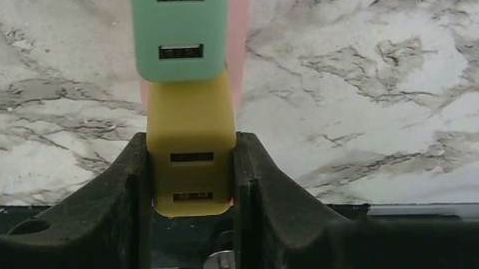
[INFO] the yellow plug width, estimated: 2.5cm
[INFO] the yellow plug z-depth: 12.4cm
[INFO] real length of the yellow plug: 4.1cm
